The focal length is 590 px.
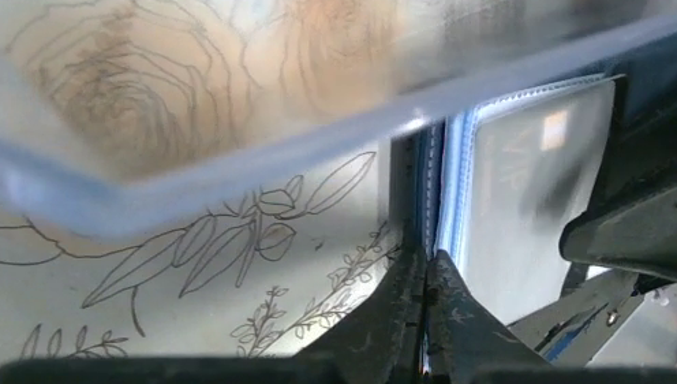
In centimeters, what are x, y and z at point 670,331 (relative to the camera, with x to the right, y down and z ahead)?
(34.6, 14.6, 56.7)

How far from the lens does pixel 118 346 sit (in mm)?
113

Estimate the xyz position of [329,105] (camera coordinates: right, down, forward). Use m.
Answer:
(-0.001, -0.017, 0.118)

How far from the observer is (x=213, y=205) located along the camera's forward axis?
0.364 feet

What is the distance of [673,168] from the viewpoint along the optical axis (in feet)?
0.505

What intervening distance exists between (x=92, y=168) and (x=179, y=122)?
0.015 m

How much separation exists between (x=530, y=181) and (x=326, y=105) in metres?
0.078

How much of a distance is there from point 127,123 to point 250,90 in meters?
0.021

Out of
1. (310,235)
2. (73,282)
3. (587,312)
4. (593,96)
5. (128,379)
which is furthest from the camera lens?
(587,312)

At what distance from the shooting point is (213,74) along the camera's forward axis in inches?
3.90

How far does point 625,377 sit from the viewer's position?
1.23 inches

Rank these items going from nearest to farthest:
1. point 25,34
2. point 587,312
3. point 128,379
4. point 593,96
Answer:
point 128,379, point 25,34, point 593,96, point 587,312

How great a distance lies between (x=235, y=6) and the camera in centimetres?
9.6

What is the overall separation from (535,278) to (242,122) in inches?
5.38

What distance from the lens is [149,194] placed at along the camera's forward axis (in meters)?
0.101

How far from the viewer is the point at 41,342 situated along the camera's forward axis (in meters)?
0.102

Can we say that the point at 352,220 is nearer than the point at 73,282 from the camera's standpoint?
No

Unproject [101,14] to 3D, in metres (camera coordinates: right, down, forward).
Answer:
(-0.031, -0.024, 0.084)

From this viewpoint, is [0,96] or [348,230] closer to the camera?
[0,96]

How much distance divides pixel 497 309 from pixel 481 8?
0.347 feet

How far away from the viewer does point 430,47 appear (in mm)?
130

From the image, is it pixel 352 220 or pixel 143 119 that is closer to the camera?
pixel 143 119

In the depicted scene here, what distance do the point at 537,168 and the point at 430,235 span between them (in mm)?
42
